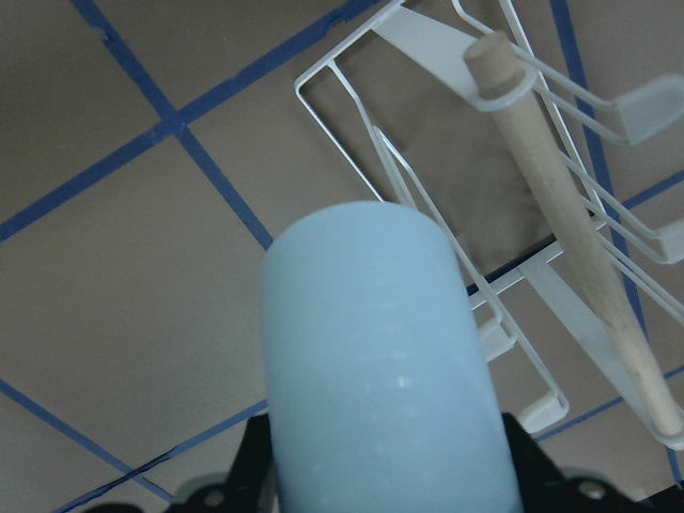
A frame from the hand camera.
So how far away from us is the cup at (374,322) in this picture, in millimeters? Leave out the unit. 134
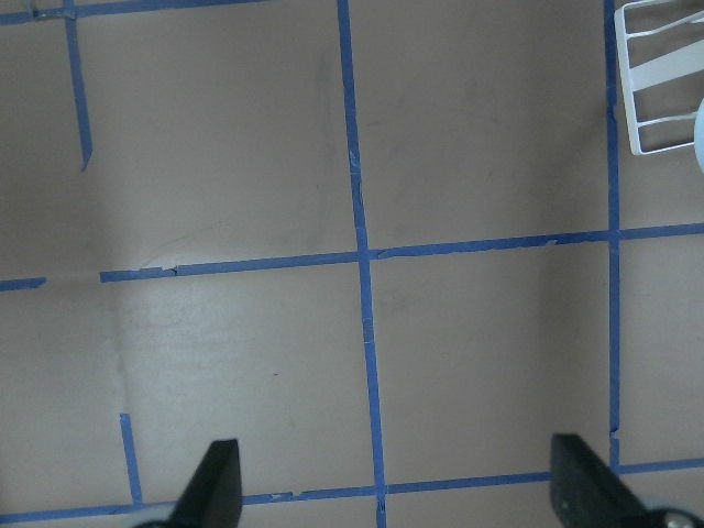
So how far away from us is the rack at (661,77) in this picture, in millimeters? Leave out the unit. 407
